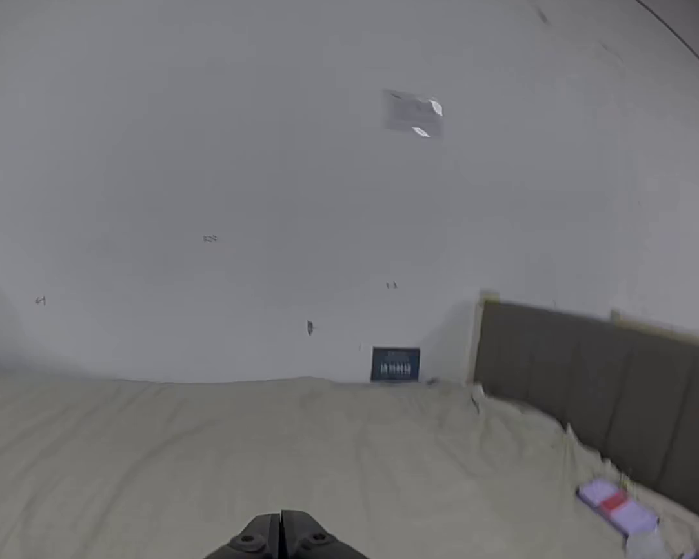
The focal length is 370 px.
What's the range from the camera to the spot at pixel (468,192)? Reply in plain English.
The range from the camera to the spot at pixel (468,192) is 131.9 cm.

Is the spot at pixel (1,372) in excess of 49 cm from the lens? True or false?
true

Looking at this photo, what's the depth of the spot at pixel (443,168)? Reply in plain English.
The spot at pixel (443,168) has a depth from the camera of 129.8 cm.

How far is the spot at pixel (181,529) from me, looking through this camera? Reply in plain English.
The range from the camera to the spot at pixel (181,529) is 36.6 cm.

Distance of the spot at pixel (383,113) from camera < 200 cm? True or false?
true

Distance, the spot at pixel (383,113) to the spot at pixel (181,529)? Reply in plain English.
The real-world distance between the spot at pixel (383,113) and the spot at pixel (181,529) is approximately 132.3 cm.

